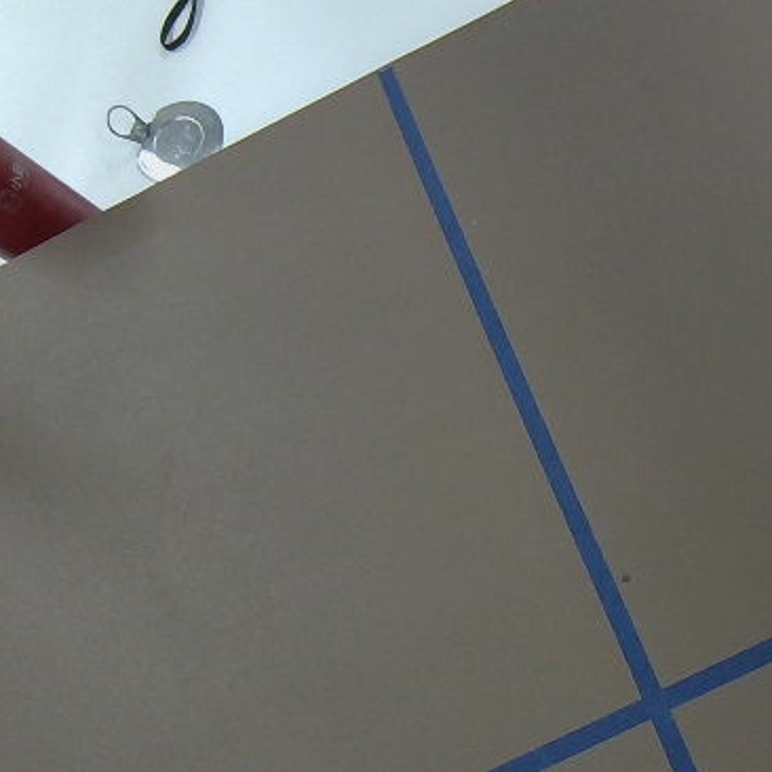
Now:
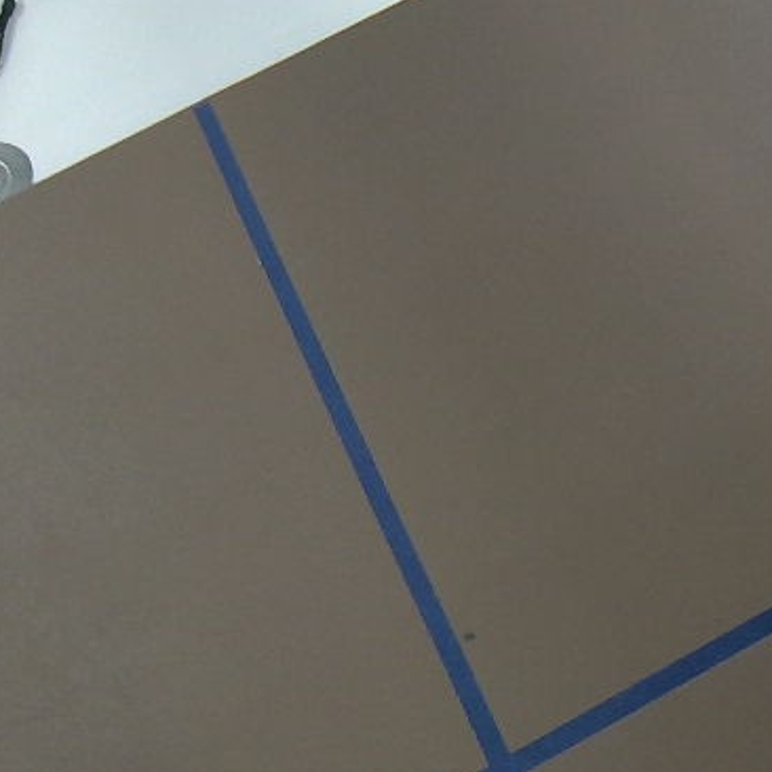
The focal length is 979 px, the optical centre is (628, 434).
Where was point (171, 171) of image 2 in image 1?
[358, 134]
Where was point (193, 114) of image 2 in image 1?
[377, 79]
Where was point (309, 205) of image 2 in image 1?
[483, 168]
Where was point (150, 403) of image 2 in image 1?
[338, 350]
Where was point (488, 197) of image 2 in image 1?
[653, 163]
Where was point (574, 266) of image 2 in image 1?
[734, 232]
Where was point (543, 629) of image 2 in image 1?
[695, 576]
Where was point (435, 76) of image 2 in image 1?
[605, 45]
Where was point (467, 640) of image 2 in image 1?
[623, 581]
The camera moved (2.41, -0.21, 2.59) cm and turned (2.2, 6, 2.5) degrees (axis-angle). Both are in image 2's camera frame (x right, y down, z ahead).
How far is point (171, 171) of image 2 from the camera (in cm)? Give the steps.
In image 1: (358, 134)
Lens distortion: small
With the camera's turn undone = (358, 134) rotated by (-2.2, -6, -2.5) degrees = (235, 179)
Parallax in x = 235 - 171 = 64 px
Pixels from centre = 235 - 628 = -393 px
Depth = (focal length * move right - pixels from centre * move ahead) / parallax = (979 * 2.41 - (-393) * 2.59) / 64 = (2359.39 - (-1017.87)) / 64 = 3377.26 / 64 = 52.8 cm
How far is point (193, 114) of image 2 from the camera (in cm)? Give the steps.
In image 1: (377, 79)
Lens distortion: small
With the camera's turn undone = (377, 79) rotated by (-2.2, -6, -2.5) degrees = (253, 123)
Parallax in x = 253 - 193 = 60 px
Pixels from centre = 253 - 628 = -375 px
Depth = (focal length * move right - pixels from centre * move ahead) / parallax = (979 * 2.41 - (-375) * 2.59) / 60 = (2359.39 - (-971.25)) / 60 = 3330.64 / 60 = 55.5 cm
